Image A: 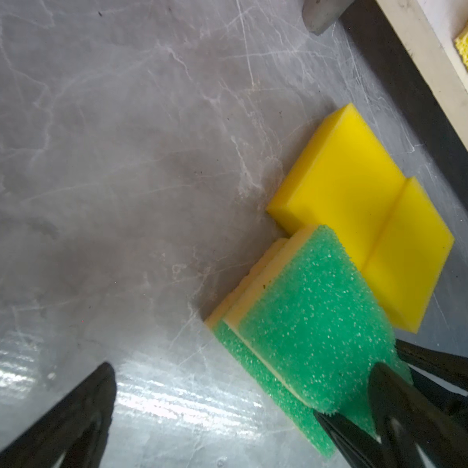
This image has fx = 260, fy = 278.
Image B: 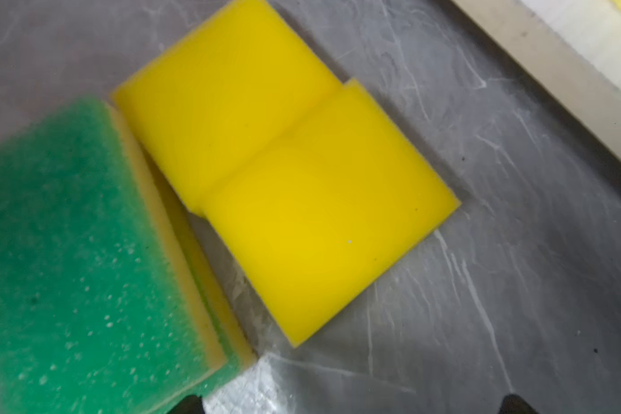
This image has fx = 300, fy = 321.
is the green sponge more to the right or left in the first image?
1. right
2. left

1

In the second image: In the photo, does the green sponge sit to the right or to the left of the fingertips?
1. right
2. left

2

